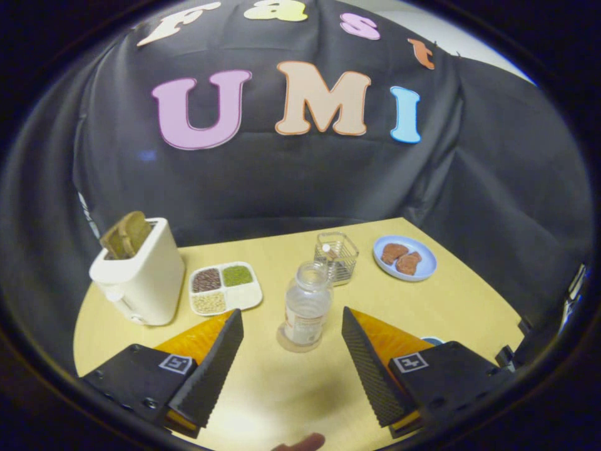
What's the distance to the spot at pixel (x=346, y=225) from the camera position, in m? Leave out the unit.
0.831

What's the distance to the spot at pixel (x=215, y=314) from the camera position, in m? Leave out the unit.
0.343

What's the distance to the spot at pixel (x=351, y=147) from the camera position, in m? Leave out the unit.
0.674

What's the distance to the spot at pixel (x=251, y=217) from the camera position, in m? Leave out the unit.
0.703

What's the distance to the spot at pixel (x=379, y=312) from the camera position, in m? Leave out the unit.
0.385

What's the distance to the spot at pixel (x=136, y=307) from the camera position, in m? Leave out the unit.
0.234

